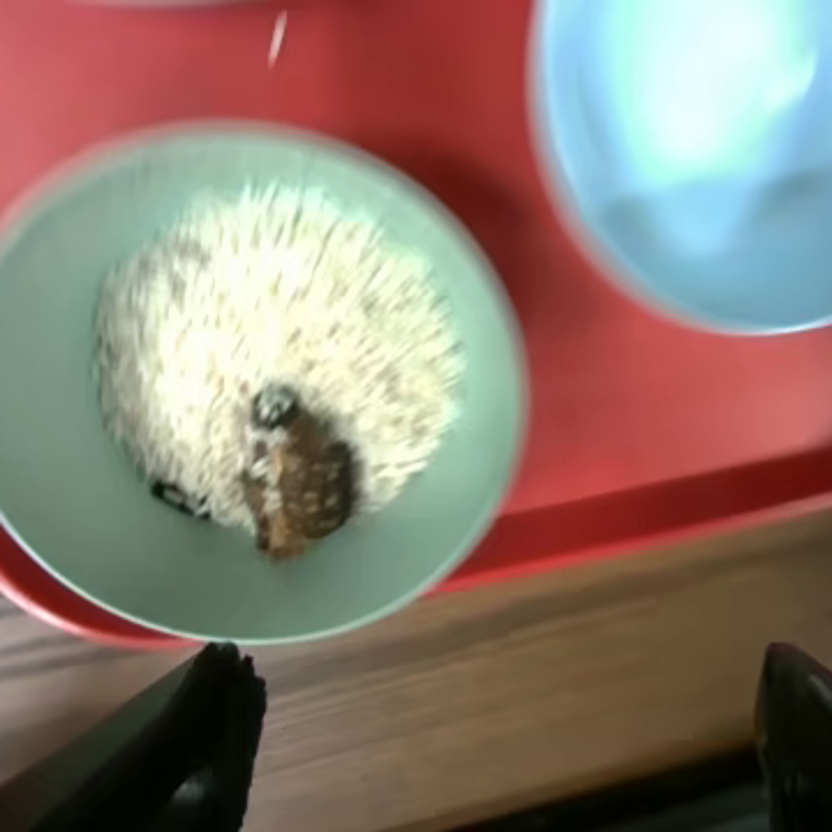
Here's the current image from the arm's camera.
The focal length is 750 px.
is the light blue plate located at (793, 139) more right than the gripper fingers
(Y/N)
Y
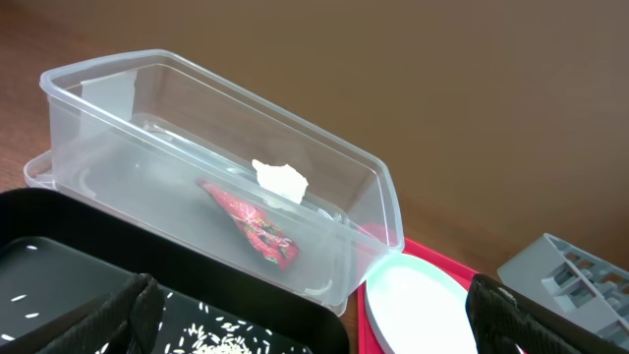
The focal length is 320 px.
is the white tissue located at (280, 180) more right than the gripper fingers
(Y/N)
N
